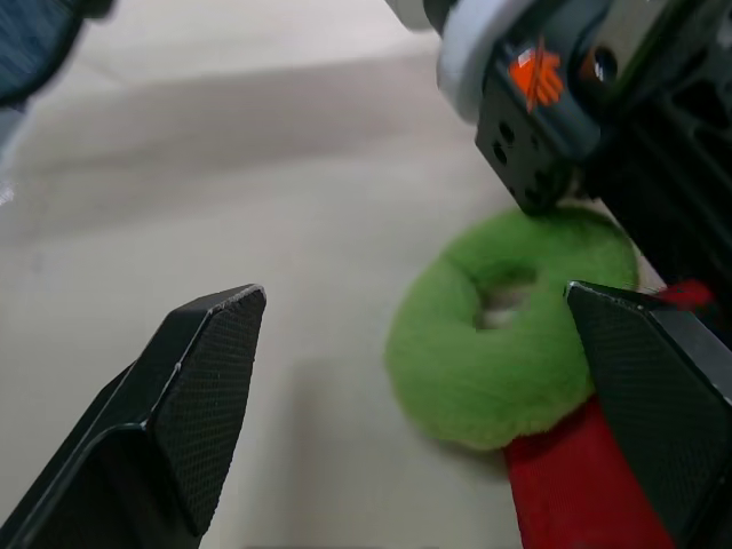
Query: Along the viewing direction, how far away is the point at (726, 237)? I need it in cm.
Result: approximately 8.2 cm
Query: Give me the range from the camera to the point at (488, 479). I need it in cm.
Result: approximately 10.7 cm
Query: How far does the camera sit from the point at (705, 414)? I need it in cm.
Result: approximately 6.0 cm
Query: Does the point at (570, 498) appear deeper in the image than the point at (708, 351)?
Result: yes
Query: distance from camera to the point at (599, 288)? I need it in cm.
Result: approximately 8.9 cm
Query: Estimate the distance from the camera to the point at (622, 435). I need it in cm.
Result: approximately 8.0 cm
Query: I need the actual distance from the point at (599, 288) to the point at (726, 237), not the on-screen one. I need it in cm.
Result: approximately 2.4 cm
